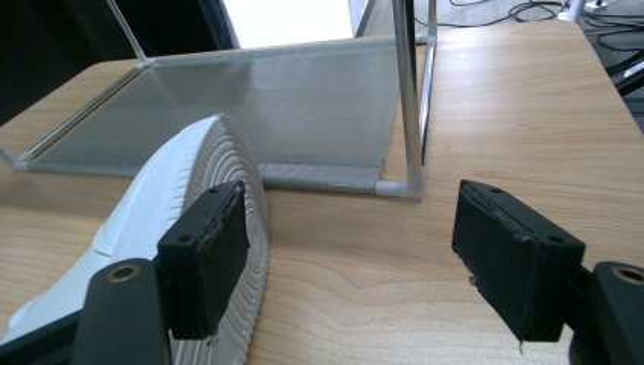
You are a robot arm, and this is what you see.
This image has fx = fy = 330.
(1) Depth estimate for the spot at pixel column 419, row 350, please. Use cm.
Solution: Approximately 17.9 centimeters
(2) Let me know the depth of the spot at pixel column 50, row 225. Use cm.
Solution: Approximately 31.8 centimeters
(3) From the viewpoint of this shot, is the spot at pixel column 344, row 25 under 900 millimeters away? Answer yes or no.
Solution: No
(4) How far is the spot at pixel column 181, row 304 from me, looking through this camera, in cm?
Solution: Approximately 6.8 centimeters
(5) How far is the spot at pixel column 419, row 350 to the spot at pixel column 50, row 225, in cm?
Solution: Approximately 34.9 centimeters
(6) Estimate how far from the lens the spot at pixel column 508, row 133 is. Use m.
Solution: Approximately 0.278 meters
